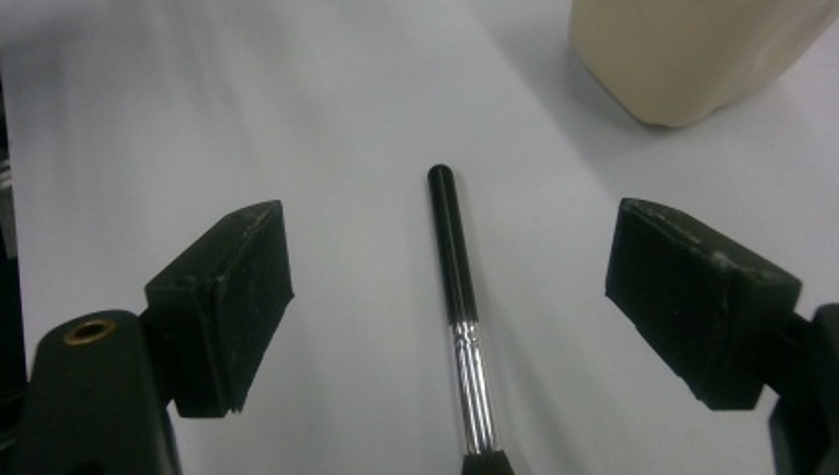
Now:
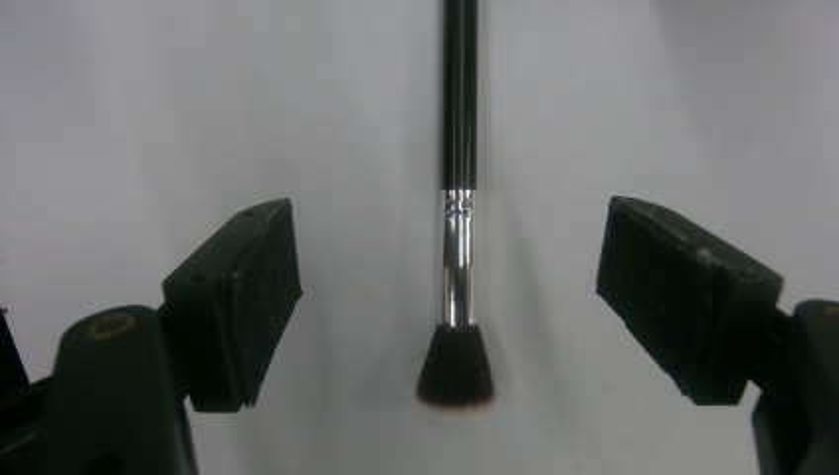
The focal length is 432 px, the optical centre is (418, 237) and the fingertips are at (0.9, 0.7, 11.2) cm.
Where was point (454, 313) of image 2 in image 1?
[477, 440]
